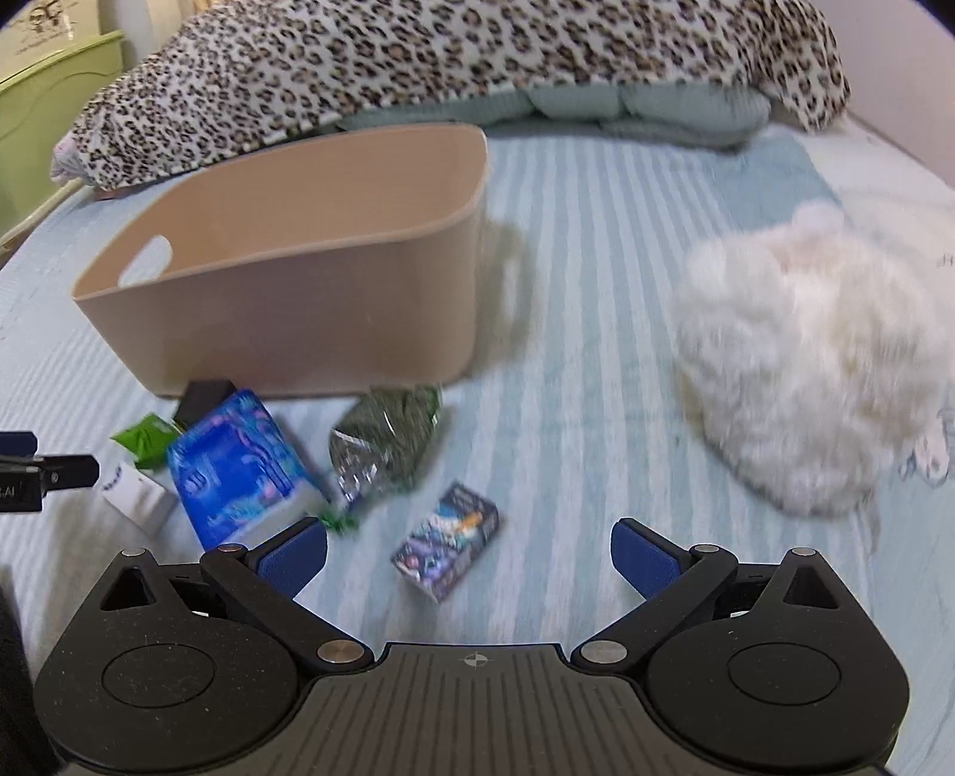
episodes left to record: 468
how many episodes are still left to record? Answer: There are 468 episodes left to record.
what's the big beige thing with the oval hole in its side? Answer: an open plastic bin
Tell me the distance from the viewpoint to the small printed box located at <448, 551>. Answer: ~18.8 cm
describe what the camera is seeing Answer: A gripper is over a bed with a striped sheet, facing a beige bin, some small packaged items and a fluffy white object.
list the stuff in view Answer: A beige bin, a blue pack, a small printed box, a dark clear-wrapped item, a green wrapped item, a small white box, a fluffy white object, leopard-print fabric and the gripper.
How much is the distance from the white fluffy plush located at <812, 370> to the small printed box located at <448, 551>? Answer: ~18.5 cm
